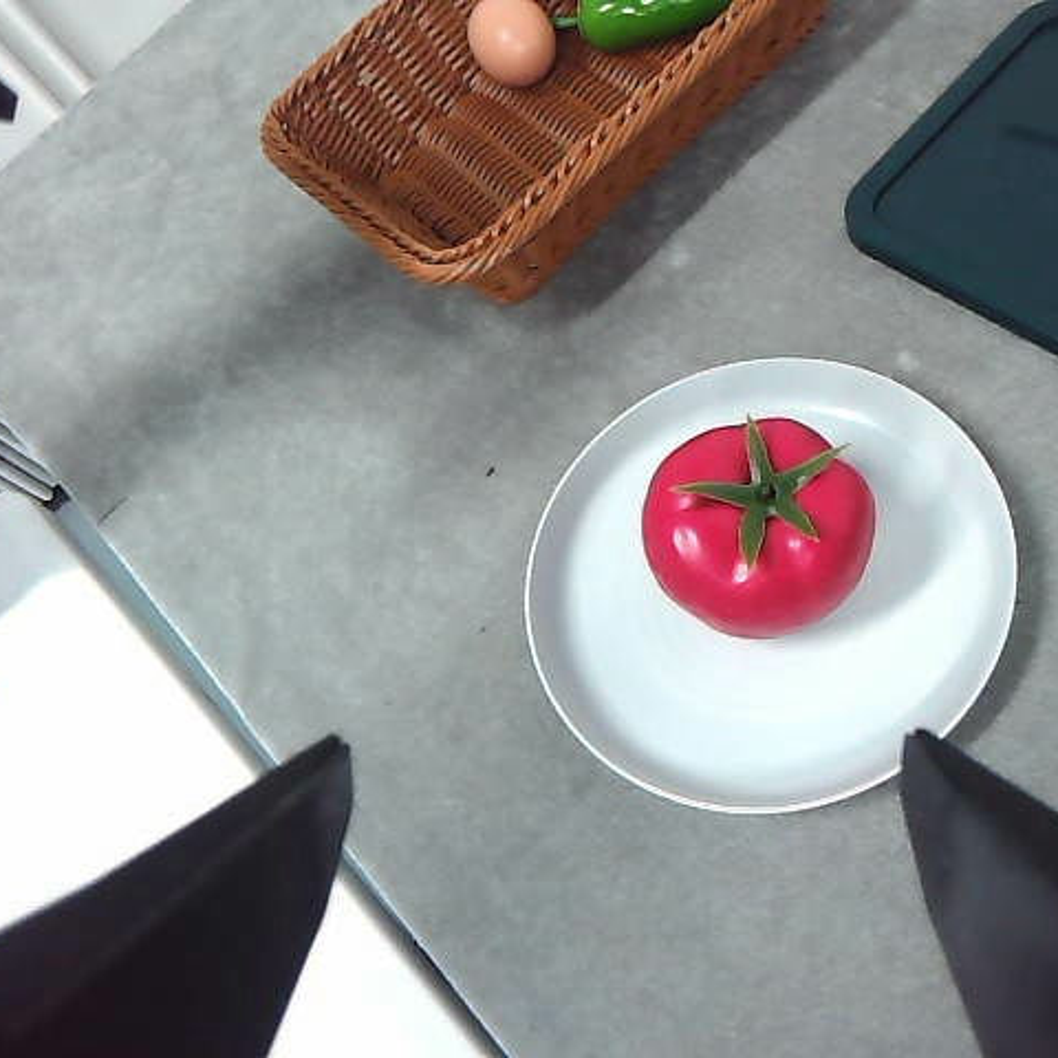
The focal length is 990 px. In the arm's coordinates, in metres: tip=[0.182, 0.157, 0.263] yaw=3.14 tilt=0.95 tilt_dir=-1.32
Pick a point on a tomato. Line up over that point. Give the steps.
Tomato: pixel (757, 549)
Going straight down, the gripper lands at: (866, 986)
Offset right in the picture ≈ -0.012 m
Offset up in the picture ≈ 0.125 m
Picture right, in the arm's axes = (cos(yaw), sin(yaw)) = (cos(3.14), sin(3.14)) = (-1.000, 0.002)
Picture up, in the arm's axes = (-sin(yaw), cos(yaw)) = (-0.002, -1.000)
Move = offset right × picture right + offset up × picture up = -0.012 × (-1.000, 0.002) + 0.125 × (-0.002, -1.000) = (0.012, -0.125) m
Goal = tip + move = (0.182, 0.157) + (0.012, -0.125) = (0.194, 0.032) m
Distance to move = √(0.012² + (-0.125)²) = 0.126 m
Lined up before the move (within 0.02 m)? 0.126 ≥ 0.02, so no
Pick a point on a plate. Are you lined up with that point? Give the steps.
Plate: pixel (719, 721)
Going straight down, the gripper lands at: (866, 986)
Offset right in the picture ≈ -0.041 m
Offset up in the picture ≈ 0.090 m
Picture right, in the arm's axes = (cos(yaw), sin(yaw)) = (cos(3.14), sin(3.14)) = (-1.000, 0.002)
Picture up, in the arm's axes = (-sin(yaw), cos(yaw)) = (-0.002, -1.000)
Move = offset right × picture right + offset up × picture up = -0.041 × (-1.000, 0.002) + 0.090 × (-0.002, -1.000) = (0.041, -0.090) m
Goal = tip + move = (0.182, 0.157) + (0.041, -0.090) = (0.223, 0.067) m
Distance to move = √(0.041² + (-0.090)²) = 0.099 m
Lined up (within 0.02 m)? 0.099 ≥ 0.02, so no
